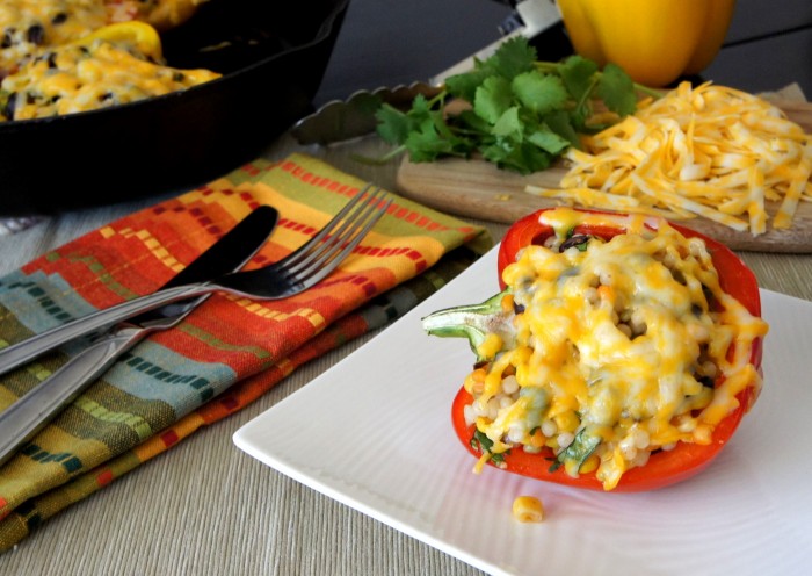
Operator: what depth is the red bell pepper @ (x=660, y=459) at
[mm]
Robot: 390 millimeters.
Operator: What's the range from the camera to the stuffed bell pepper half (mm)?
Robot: 382 millimeters.
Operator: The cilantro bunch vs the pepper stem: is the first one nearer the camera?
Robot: Nope.
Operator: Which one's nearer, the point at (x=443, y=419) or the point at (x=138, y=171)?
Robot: The point at (x=443, y=419).
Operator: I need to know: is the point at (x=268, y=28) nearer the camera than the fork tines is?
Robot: Nope.
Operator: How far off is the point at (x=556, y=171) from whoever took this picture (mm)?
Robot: 581 millimeters.
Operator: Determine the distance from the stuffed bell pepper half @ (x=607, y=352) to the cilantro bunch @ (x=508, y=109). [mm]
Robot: 208 millimeters.
